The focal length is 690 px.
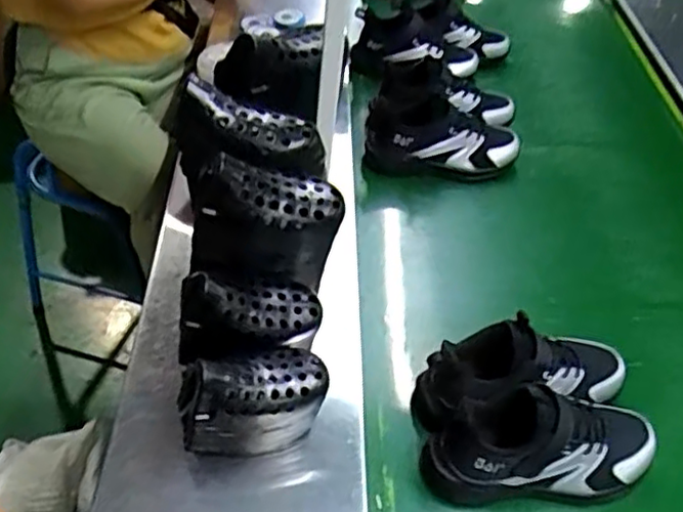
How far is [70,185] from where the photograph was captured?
4.592 ft

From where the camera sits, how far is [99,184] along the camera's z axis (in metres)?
1.13

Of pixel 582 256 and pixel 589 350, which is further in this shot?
pixel 582 256

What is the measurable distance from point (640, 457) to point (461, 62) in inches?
28.40

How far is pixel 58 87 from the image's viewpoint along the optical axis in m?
1.16

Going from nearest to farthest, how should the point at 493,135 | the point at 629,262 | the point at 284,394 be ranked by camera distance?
the point at 284,394, the point at 629,262, the point at 493,135

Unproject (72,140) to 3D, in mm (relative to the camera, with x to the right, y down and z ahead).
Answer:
(-446, -191, 1141)

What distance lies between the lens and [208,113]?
0.68m

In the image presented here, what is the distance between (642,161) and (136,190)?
2.519 ft

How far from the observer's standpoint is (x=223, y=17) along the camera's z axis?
4.318 ft

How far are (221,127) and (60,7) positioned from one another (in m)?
0.53

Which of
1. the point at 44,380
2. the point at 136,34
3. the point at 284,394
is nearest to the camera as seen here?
the point at 284,394

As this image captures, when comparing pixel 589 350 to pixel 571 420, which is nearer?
pixel 571 420

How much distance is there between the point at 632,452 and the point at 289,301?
35.6 centimetres

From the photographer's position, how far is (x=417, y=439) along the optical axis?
70.5cm

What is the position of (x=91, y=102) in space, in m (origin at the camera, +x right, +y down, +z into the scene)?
(-0.432, -0.265, 1.189)

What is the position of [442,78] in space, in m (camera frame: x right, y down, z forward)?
(0.152, -0.267, 1.037)

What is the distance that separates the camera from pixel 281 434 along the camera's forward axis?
0.63 metres

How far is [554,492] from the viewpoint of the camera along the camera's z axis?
2.127ft

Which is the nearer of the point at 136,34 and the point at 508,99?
the point at 508,99

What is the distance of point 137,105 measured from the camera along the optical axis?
1.21 metres

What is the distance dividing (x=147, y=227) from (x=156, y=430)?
1.817 feet

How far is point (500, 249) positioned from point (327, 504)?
1.494 feet
